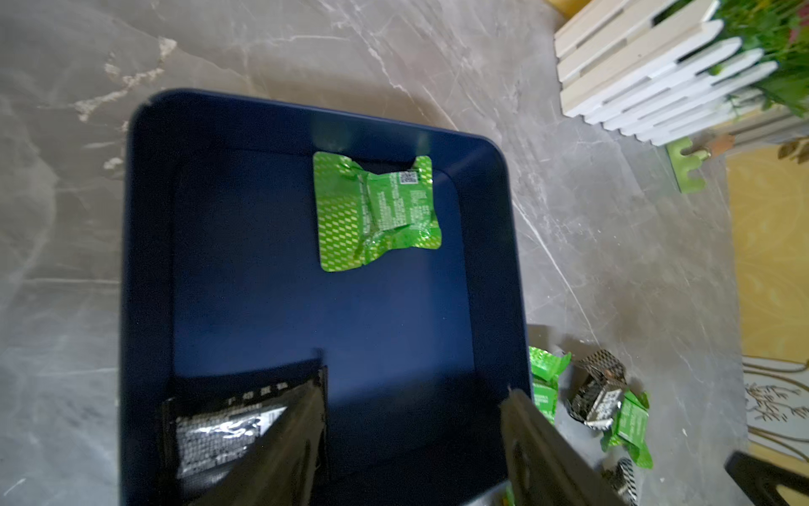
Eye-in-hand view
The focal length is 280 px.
[INFO] hand-cam up/down offset from the gripper axis to the barcode at (408, 178) (centimetres): up: 3.9
[INFO] hand-cam up/down offset from the gripper axis to the green packet at (375, 209) (centimetres): up: 2.5
[INFO] depth of the barcode at (408, 178) (centimetres): 19.4
